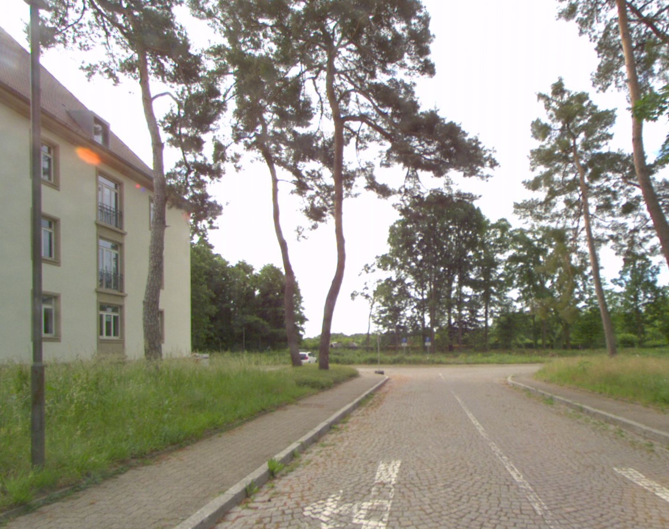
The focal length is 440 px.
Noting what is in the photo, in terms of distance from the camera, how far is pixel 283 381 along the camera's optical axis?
13.3 m

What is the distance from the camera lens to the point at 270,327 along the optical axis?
74634 mm

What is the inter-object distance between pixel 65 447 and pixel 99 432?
3.75 ft

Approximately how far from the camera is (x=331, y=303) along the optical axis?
22.2m

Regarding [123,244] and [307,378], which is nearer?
[307,378]

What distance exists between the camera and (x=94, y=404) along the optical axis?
660 centimetres

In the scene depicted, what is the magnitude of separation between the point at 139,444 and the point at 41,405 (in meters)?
1.98

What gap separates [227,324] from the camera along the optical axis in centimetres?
7921

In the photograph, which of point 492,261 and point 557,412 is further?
point 492,261

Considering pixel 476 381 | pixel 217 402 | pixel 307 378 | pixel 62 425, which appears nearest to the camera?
pixel 62 425

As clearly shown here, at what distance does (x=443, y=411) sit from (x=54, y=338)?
19225 mm

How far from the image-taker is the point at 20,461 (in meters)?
4.70

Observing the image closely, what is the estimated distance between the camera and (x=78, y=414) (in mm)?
5893

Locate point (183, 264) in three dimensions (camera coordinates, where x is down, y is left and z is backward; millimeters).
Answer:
(253, 10242, -33985)

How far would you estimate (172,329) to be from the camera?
3165 cm

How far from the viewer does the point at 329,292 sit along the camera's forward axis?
877 inches

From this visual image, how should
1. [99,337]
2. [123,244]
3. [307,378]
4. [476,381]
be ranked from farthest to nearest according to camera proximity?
1. [123,244]
2. [99,337]
3. [476,381]
4. [307,378]

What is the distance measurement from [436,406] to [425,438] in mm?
4690

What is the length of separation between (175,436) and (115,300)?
21748 millimetres

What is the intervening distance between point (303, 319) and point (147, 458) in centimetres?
7459

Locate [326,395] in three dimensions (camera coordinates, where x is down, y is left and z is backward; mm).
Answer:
(4513, 209, -15184)

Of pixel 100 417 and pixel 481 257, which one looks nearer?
pixel 100 417

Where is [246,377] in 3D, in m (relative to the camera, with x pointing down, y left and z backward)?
(2.94, 2.22, -11.81)
